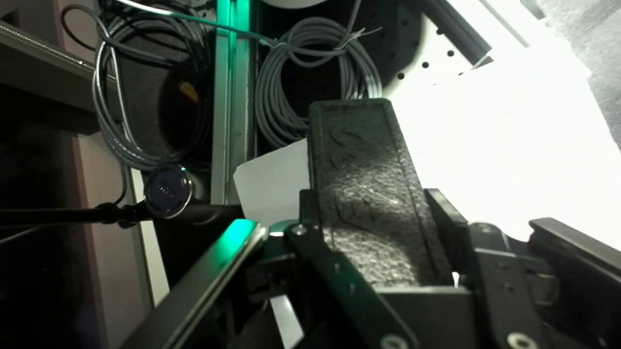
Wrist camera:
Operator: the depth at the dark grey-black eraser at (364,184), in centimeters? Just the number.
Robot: 16
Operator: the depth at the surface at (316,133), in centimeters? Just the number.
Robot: 18
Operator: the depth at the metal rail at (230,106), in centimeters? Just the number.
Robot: 38
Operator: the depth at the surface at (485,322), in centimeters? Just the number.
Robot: 8
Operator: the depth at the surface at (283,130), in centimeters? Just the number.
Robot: 37
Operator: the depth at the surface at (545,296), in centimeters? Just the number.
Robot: 12
